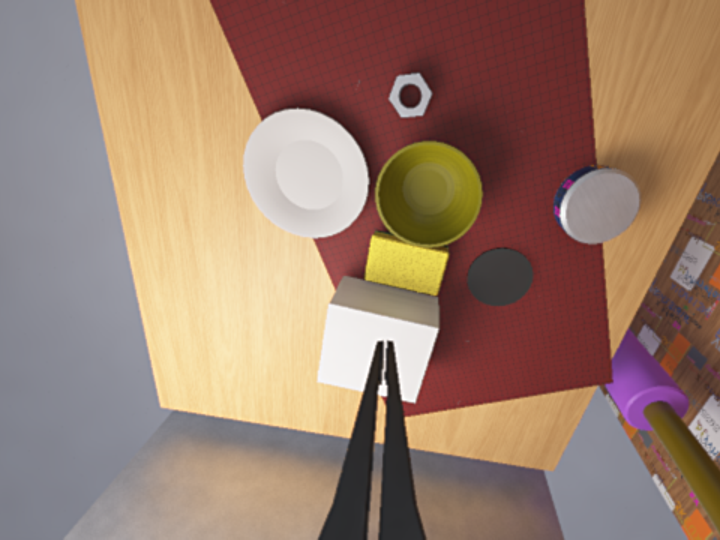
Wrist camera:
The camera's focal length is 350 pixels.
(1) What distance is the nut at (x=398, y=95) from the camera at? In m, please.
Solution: 0.362 metres
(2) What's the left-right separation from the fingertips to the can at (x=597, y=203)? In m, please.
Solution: 0.213 metres to the right
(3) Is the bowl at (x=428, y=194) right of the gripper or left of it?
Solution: right
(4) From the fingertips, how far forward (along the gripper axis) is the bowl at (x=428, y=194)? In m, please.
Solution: 0.286 metres
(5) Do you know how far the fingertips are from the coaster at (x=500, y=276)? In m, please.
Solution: 0.351 metres
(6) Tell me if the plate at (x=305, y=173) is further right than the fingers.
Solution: no
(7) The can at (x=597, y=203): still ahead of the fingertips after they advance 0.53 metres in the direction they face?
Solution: no
